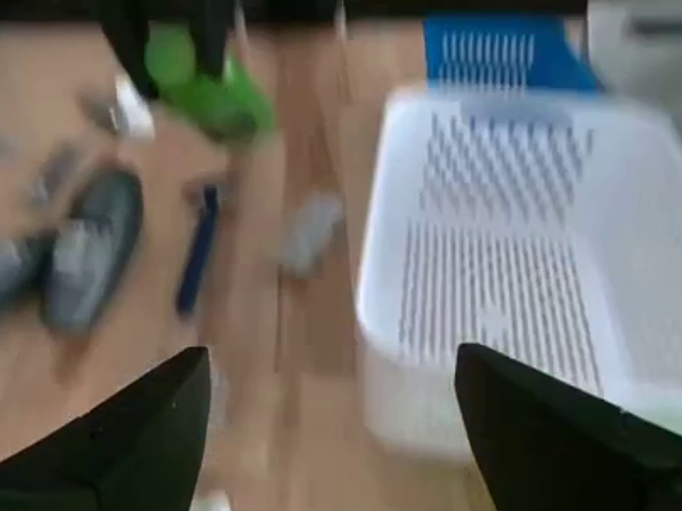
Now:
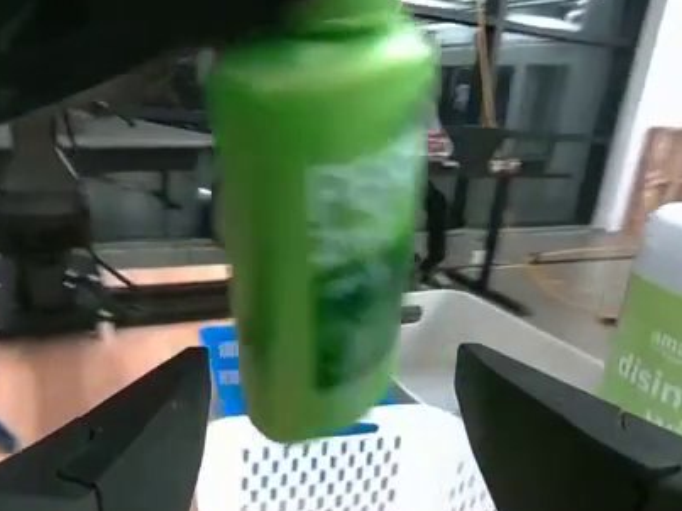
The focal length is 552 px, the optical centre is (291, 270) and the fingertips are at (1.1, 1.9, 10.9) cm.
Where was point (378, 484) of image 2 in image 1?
[556, 173]
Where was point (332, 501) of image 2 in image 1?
[507, 180]
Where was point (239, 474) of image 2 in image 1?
[427, 136]
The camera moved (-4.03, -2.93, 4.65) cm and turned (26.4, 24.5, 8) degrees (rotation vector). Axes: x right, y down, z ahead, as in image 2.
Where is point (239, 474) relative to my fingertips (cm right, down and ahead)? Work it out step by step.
Match in image 1: (427, 136)
Lens distortion: small
Without the rotation = (427, 136) rotated by (-26.4, -24.5, -8) degrees = (182, 398)
Shift in y = 398 − 474 = -76 px
Pixels from centre = 398 − 270 = 128 px
Depth = (focal length × move down − pixels from centre × move ahead) / shift = (552 × (-2.93) − 128 × 4.65) / (-76) = (-1617.36 − 595.2) / (-76) = -2212.56 / (-76) = 29.1 cm
Right of the camera = (x − centre x) × depth / focal length = (239 − 291) × 29.1 / 552 = -2.7 cm
Down from the camera = (y − centre y) × depth / focal length = (474 − 270) × 29.1 / 552 = 10.8 cm
Offset = (right, down, depth) − fingertips = (-2.7, 10.8, 29.1) − (1.1, 1.9, 10.9) = (-3.8, 8.9, 18.2) cm
Between the fingers? no
